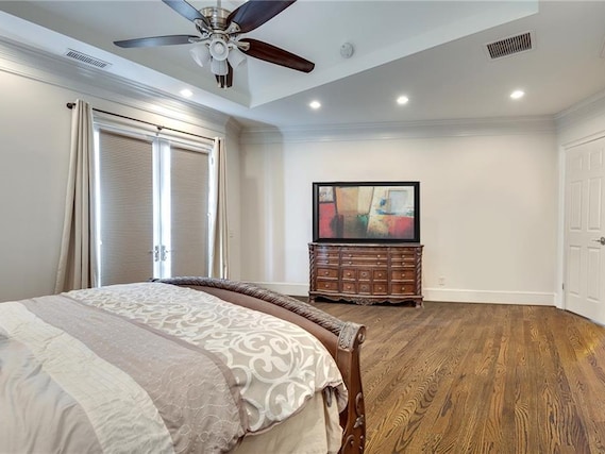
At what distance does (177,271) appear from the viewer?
4716 millimetres

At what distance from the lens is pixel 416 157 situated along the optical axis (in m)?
5.70

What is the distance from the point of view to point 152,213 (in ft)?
14.5

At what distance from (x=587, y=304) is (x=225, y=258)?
477cm

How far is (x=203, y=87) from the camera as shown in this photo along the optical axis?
4.34m

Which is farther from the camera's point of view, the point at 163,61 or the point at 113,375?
the point at 163,61

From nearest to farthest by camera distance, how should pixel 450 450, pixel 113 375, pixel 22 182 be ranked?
pixel 113 375
pixel 450 450
pixel 22 182

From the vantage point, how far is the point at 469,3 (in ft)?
9.69

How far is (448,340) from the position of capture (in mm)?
3709

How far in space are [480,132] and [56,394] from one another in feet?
19.3

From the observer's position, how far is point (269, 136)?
20.3 feet

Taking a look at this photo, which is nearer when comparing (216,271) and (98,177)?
(98,177)

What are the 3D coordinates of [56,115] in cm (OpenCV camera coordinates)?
(-235, -107, 351)

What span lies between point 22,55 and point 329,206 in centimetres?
394

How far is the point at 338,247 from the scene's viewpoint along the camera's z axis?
5.44m

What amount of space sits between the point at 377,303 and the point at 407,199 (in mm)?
1596

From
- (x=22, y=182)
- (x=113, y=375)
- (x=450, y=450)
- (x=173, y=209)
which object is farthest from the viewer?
(x=173, y=209)

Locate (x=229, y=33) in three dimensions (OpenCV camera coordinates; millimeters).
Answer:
(-485, -1281, 2415)

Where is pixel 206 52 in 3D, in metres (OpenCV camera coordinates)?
(-0.68, -1.24, 2.59)

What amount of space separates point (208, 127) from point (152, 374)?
15.2 ft

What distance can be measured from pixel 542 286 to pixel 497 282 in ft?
1.98

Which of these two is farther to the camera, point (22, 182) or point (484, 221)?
point (484, 221)

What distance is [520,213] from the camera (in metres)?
5.34
